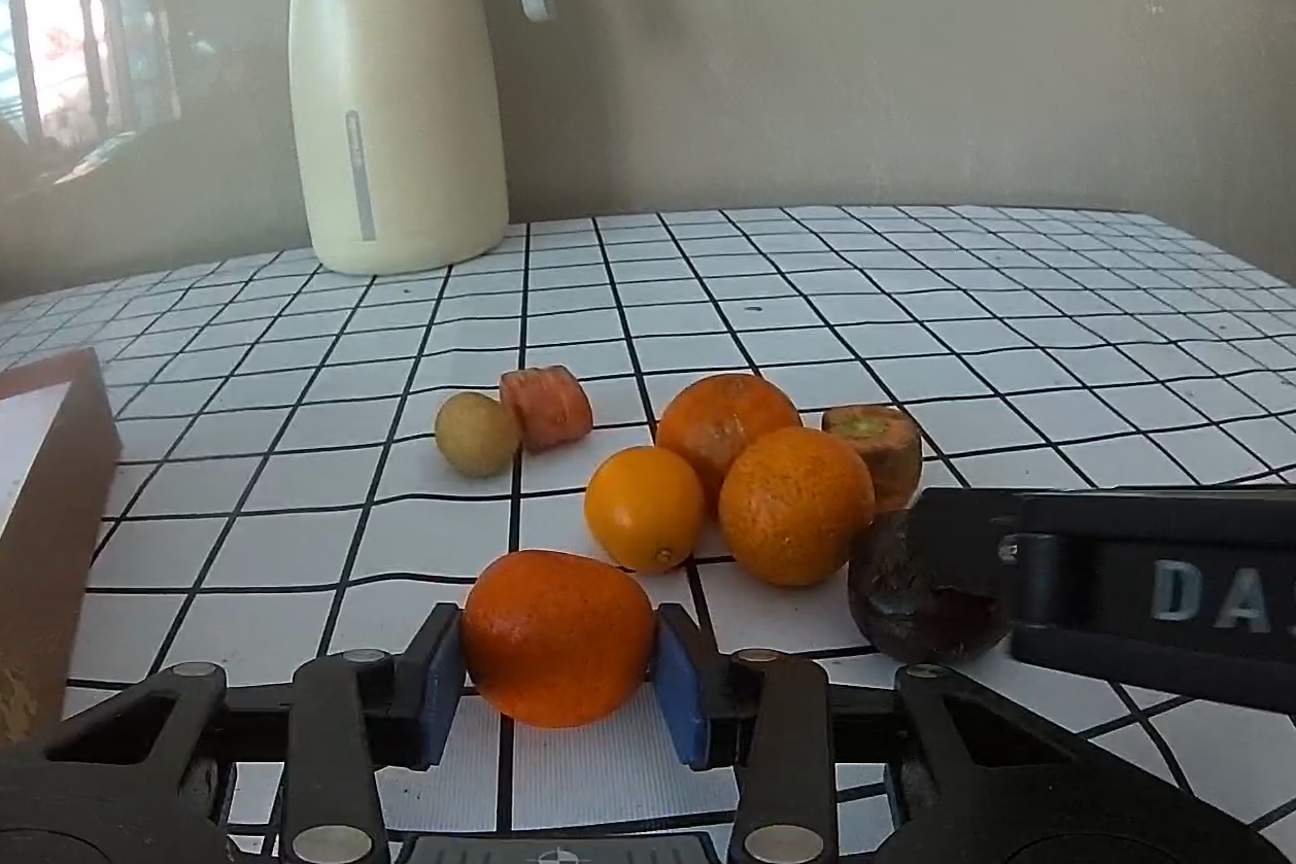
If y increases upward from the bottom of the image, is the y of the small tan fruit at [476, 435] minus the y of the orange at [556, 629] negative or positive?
Positive
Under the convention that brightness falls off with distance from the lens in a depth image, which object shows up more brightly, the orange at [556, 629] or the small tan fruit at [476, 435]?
The orange
